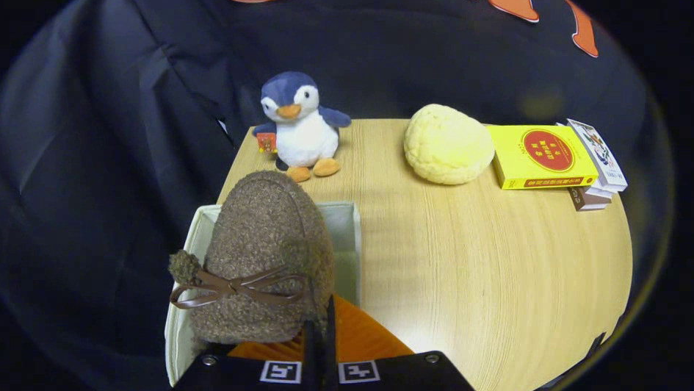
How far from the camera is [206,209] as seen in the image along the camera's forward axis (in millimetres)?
258

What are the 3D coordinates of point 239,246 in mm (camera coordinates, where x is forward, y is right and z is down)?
(125, -61, 34)

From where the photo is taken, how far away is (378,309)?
325mm

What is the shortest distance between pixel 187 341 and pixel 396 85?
73.0 cm

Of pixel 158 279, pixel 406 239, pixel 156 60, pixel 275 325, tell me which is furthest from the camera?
pixel 158 279

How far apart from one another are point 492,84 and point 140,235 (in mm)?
1148

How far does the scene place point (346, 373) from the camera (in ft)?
0.198

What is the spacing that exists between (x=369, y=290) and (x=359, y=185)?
225mm

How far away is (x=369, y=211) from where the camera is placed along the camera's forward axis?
430 mm

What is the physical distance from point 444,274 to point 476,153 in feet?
0.775

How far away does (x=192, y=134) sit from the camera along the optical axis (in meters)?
0.678

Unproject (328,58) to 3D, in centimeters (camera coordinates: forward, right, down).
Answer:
(53.6, -3.8, -41.2)

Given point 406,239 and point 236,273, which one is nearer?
point 236,273

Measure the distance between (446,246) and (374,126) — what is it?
1.168 feet

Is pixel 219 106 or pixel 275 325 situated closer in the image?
pixel 275 325

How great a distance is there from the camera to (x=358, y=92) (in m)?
0.626

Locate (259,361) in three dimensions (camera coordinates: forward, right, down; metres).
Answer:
(0.063, -0.030, 0.069)

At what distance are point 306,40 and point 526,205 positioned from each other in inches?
26.39

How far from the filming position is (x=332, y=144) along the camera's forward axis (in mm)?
453

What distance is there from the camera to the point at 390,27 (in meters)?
0.423

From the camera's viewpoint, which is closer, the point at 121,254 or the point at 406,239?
the point at 406,239

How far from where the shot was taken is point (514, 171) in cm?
39.8

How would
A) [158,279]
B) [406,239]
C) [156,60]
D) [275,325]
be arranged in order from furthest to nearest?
[158,279] → [156,60] → [406,239] → [275,325]
